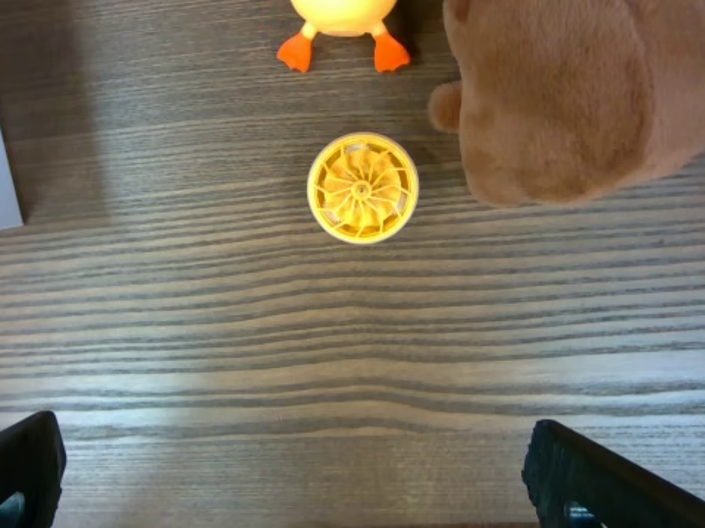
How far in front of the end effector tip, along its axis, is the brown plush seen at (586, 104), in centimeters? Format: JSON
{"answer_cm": 9.2}

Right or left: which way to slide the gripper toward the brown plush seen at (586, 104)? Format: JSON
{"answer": "right"}

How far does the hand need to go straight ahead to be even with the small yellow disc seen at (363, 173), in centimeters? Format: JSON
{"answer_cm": 14.5}

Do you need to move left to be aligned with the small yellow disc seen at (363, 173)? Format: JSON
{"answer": false}

